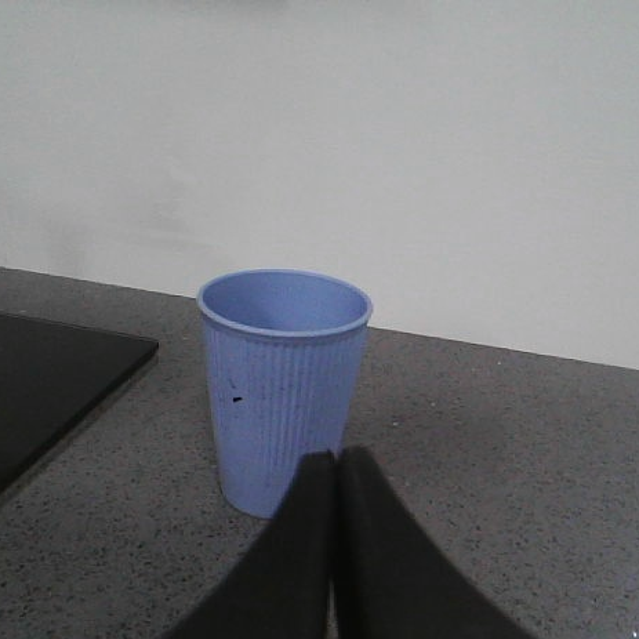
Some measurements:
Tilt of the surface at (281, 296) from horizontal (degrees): 74°
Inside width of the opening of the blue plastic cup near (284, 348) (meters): 0.079 meters
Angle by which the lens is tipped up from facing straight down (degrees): 67°
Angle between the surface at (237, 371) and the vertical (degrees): 8°
